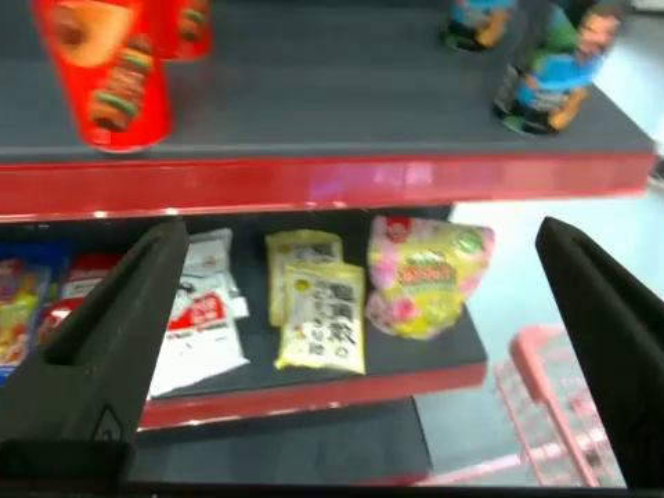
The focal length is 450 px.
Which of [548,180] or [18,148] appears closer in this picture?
[18,148]

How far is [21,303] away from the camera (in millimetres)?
665

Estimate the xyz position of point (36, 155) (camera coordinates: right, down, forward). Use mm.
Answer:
(-204, -65, 313)

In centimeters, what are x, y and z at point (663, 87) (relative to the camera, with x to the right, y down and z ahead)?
(200.1, -97.3, 276.1)

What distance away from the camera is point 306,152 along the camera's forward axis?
1.143ft

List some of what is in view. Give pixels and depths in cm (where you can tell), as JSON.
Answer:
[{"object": "red can", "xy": [111, 69], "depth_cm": 27.7}, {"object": "black-and-green can", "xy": [554, 69], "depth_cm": 35.6}, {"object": "cart", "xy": [563, 401]}]

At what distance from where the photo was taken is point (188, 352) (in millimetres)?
653

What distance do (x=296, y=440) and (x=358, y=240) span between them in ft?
1.538

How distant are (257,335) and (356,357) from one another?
0.509 ft

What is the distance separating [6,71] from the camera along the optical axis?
0.388 meters

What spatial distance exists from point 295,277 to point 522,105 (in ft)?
1.509

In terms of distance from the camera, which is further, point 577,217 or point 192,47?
point 577,217

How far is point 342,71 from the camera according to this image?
44.6 cm

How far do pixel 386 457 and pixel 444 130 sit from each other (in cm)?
80.3

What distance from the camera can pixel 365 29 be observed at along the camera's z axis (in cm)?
52.5

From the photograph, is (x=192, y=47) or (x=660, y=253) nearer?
(x=192, y=47)

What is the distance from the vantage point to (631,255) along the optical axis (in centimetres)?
180.3

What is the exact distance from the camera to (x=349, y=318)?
71.9 cm
